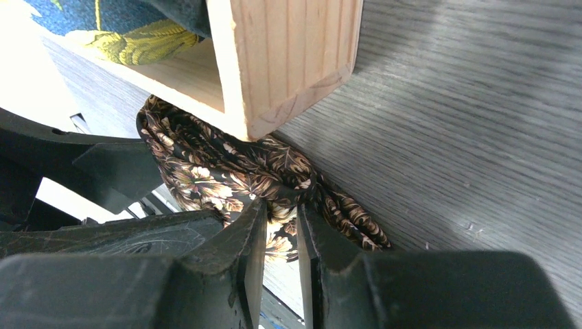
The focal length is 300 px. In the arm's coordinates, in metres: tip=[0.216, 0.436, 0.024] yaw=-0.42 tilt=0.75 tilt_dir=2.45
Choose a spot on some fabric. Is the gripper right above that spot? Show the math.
Fabric: pixel (221, 171)
Where the gripper would land: (298, 190)
Error right in the image ≈ -0.018 m
Error up in the image ≈ 0.024 m
Image right, in the arm's axes = (cos(yaw), sin(yaw)) = (cos(-0.42), sin(-0.42)) = (0.913, -0.408)
Image up, in the arm's axes = (-sin(yaw), cos(yaw)) = (0.408, 0.913)
Move = error right × image right + error up × image up = -0.018 × (0.913, -0.408) + 0.024 × (0.408, 0.913) = (-0.007, 0.029) m
Goal = tip + move = (0.216, 0.436) + (-0.007, 0.029) = (0.209, 0.465) m
Distance to move = √((-0.007)² + 0.029²) = 0.030 m
Lined up (within 0.02 m)? 0.030 ≥ 0.02, so no
